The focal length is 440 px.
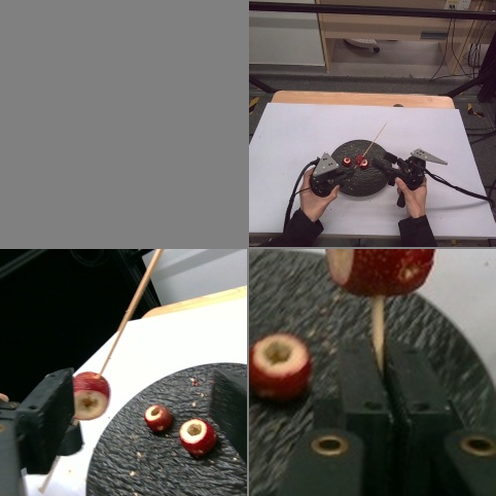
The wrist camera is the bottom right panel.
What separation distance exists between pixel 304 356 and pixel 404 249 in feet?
0.404

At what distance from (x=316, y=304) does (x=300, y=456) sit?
0.602 feet

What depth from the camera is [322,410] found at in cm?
8.7

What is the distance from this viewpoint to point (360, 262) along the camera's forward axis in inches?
3.43

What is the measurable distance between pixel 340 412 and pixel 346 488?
2.3 cm

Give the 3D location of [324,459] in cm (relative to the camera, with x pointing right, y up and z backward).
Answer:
(-0.8, -1.4, -6.9)

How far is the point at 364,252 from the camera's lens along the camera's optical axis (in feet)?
0.279

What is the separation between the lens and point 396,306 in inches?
9.69

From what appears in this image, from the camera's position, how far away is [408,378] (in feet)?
0.289

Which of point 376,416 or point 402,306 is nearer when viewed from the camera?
point 376,416

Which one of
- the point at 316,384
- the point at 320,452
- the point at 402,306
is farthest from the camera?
the point at 402,306

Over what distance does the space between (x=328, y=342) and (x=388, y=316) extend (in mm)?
38

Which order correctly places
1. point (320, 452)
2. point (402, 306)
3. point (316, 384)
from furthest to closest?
point (402, 306)
point (316, 384)
point (320, 452)

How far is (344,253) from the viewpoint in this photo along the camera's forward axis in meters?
0.091

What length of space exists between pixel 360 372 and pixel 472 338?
0.622ft

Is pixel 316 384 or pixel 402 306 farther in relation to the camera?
pixel 402 306

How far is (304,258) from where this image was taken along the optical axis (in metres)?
0.256

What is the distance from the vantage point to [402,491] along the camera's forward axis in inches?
3.15

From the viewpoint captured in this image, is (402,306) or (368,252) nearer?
(368,252)

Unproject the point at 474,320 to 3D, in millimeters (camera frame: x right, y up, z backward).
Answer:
(63, 33, -280)

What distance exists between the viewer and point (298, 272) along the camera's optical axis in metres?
0.251

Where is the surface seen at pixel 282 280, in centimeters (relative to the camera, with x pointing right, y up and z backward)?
(-5.3, 5.3, -24.7)

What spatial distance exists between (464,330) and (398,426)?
7.90 inches
